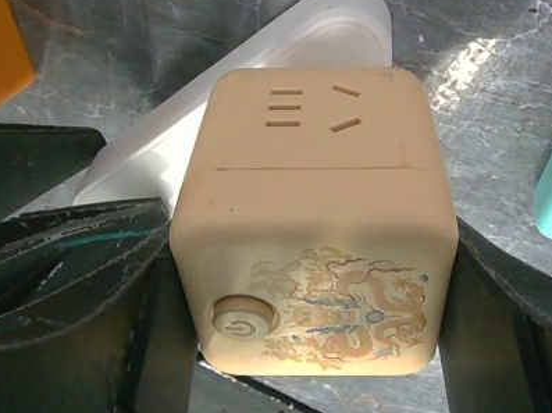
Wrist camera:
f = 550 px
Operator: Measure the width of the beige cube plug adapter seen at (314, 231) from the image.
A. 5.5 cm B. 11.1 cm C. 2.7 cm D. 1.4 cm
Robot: A.
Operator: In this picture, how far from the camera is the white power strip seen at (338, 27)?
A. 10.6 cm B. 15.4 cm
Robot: B.
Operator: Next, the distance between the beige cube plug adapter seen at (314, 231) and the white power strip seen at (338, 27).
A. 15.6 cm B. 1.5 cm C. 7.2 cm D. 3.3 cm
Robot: C.
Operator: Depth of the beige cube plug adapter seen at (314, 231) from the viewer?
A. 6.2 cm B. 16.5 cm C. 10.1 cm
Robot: C.
